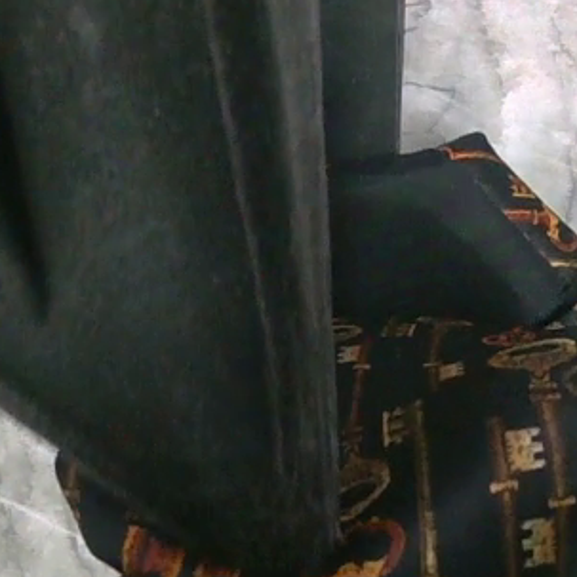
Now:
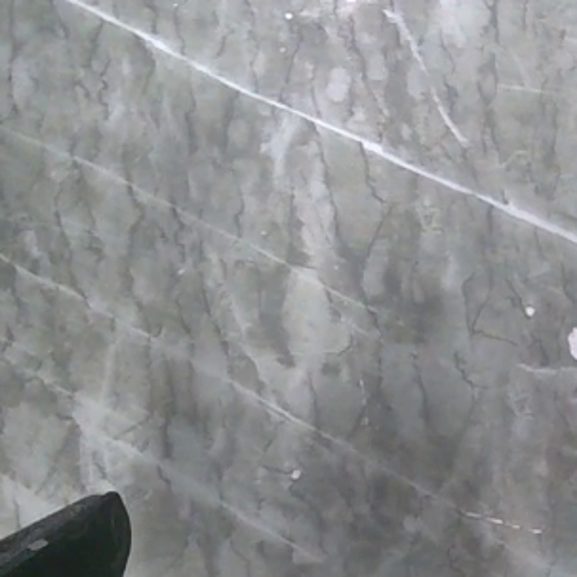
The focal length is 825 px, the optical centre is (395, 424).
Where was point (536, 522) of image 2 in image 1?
out of view
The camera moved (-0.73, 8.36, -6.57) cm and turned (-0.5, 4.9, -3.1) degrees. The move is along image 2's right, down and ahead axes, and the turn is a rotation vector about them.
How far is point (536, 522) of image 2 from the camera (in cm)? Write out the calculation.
Same point in image 1: out of view, so can't triangulate
Estimated depth ~ 21.4 cm
